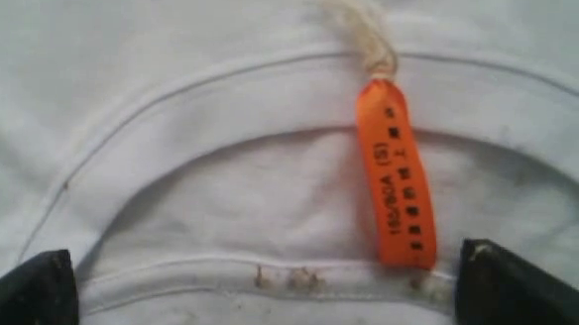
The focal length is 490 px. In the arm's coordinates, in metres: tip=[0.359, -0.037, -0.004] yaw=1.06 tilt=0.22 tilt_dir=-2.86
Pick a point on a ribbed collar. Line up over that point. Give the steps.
Ribbed collar: pixel (242, 282)
Where the gripper would land: (273, 260)
Error right in the picture ~ -0.009 m
Error up in the picture ~ -0.007 m
Picture right, in the arm's axes = (cos(yaw), sin(yaw)) = (cos(1.06), sin(1.06)) = (0.489, 0.872)
Picture up, in the arm's axes = (-sin(yaw), cos(yaw)) = (-0.872, 0.489)
Move = error right * picture right + error up * picture up = -0.009 * (0.489, 0.872) + (-0.007) * (-0.872, 0.489) = (0.002, -0.011) m
New position = tip + move = (0.359, -0.037) + (0.002, -0.011) = (0.361, -0.048) m
Length of the move = sqrt(0.002**2 + (-0.011)**2) = 0.011 m
Lined up to begin with (within 0.02 m)? 0.011 < 0.02, so yes
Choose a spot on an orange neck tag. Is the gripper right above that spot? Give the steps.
Orange neck tag: pixel (396, 173)
Where the gripper would land: (273, 260)
Error right in the picture ~ 0.029 m
Error up in the picture ~ 0.028 m
Picture right, in the arm's axes = (cos(yaw), sin(yaw)) = (cos(1.06), sin(1.06)) = (0.489, 0.872)
Picture up, in the arm's axes = (-sin(yaw), cos(yaw)) = (-0.872, 0.489)
Move = error right * picture right + error up * picture up = 0.029 * (0.489, 0.872) + 0.028 * (-0.872, 0.489) = (-0.010, 0.039) m
New position = tip + move = (0.359, -0.037) + (-0.010, 0.039) = (0.349, 0.002) m
Length of the move = sqrt((-0.010)**2 + 0.039**2) = 0.040 m
Lined up (within 0.02 m)? 0.040 >= 0.02, so no
